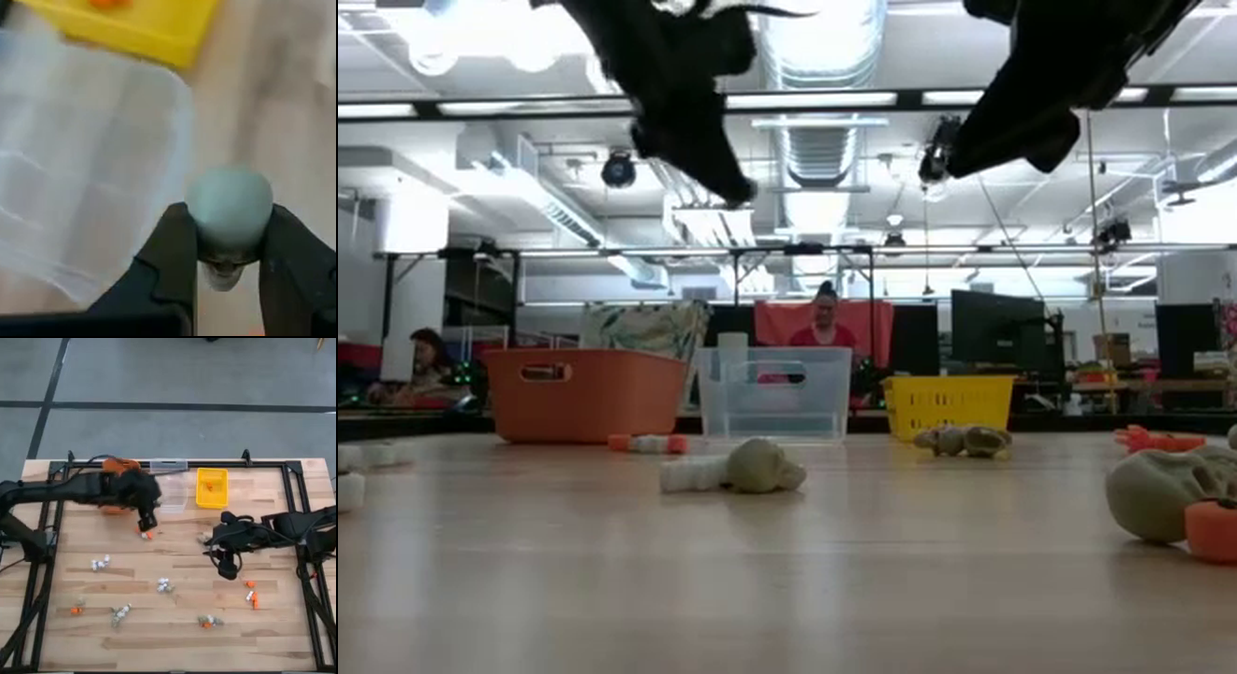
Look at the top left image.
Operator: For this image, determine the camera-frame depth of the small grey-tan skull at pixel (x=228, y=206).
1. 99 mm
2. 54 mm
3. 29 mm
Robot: 1
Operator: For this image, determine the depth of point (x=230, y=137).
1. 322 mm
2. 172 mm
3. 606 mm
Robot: 1
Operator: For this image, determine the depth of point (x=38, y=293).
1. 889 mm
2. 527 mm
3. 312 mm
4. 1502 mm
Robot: 3
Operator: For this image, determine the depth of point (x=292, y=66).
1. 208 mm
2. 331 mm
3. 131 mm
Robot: 2
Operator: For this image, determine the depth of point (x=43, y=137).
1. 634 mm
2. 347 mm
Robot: 2
